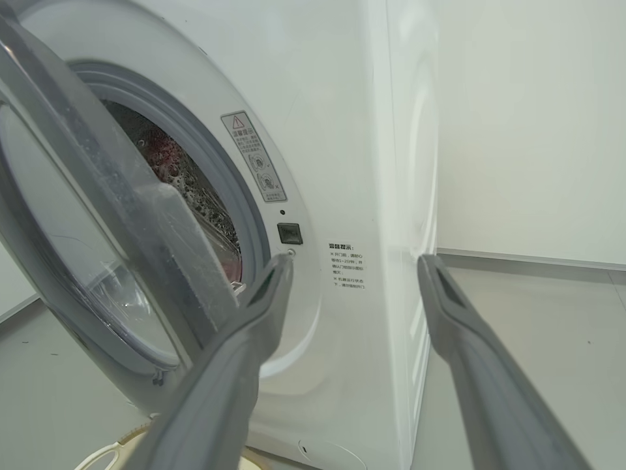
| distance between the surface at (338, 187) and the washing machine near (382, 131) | 5 cm |
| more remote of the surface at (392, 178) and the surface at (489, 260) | The surface at (489, 260) |
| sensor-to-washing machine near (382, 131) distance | 22 cm |
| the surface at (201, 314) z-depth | 18 cm |
